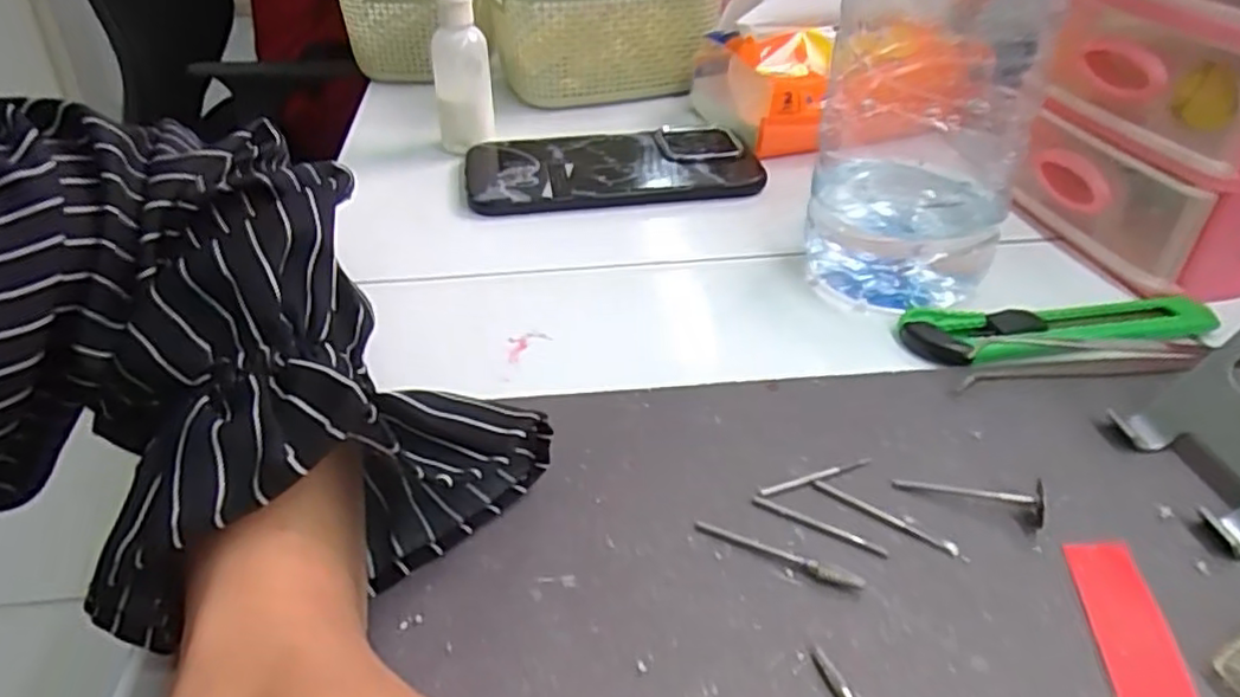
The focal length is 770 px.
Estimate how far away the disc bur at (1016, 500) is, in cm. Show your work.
Edge pixels: (892, 486), (1043, 486)
Physical size across the line of sight ≈ 4.9 cm
Apparent size = 1043 - 892 = 151 px
Distance = focal length * physical size / apparent size = 770 * 4.9 / 151 = 25.0 cm
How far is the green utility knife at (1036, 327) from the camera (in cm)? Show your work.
Edge pixels: (897, 339), (1218, 323)
Physical size across the line of sight ≈ 13.6 cm
Apparent size = sqrt((1218 - 897)^2 + (339 - 323)^2) = 321 px
Distance = focal length * physical size / apparent size = 770 * 13.6 / 321 = 32.6 cm
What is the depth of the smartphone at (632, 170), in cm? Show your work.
Edge pixels: (463, 182), (758, 159)
Physical size across the line of sight ≈ 18.0 cm
Apparent size = sqrt((758 - 463)^2 + (182 - 159)^2) = 296 px
Distance = focal length * physical size / apparent size = 770 * 18.0 / 296 = 46.8 cm
